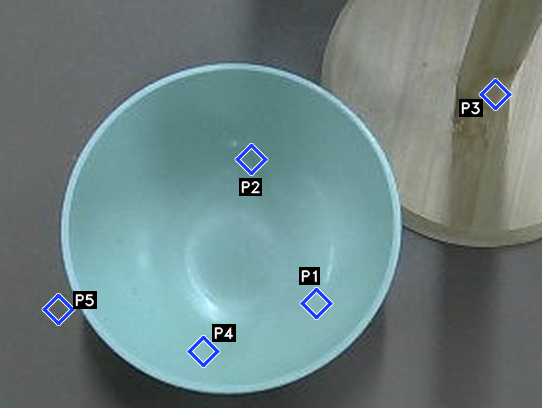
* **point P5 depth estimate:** 41 cm.
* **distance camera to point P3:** 39 cm.
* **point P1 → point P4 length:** 5 cm.
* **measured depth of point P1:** 38 cm.
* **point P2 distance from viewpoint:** 40 cm.
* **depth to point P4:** 37 cm.
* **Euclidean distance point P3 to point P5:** 22 cm.
